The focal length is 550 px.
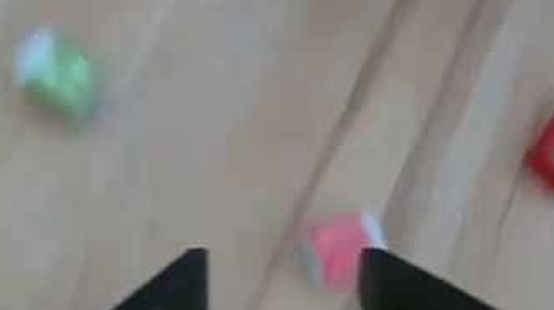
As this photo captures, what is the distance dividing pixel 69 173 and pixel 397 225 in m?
0.179

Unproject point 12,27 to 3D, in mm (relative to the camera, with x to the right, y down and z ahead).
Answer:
(-136, -66, 270)

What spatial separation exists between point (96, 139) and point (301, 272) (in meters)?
0.126

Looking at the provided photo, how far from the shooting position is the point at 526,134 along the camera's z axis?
1.175 ft

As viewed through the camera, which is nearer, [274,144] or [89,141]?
[89,141]

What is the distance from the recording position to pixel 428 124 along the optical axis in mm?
336

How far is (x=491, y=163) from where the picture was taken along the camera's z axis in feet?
1.126

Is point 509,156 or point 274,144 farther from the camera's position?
point 509,156

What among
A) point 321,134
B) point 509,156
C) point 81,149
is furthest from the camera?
point 509,156

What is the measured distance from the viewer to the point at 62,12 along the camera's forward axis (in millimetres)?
281

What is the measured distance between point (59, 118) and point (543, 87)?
304mm

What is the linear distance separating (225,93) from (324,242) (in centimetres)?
9.8

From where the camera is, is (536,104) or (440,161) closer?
(440,161)

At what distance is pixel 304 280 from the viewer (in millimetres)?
285

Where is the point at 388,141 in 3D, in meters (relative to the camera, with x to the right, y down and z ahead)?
(0.064, -0.008, 0.324)

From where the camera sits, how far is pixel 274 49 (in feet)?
1.036

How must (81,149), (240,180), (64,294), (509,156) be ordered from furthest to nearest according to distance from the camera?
(509,156)
(240,180)
(81,149)
(64,294)

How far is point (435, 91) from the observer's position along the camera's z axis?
344 mm

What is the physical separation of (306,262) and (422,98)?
0.128 metres

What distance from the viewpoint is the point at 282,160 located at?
299mm

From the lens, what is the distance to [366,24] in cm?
34.1

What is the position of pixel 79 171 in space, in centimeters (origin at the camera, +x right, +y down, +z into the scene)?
(-9.8, 0.8, 26.2)

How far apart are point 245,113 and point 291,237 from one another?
7.2 centimetres
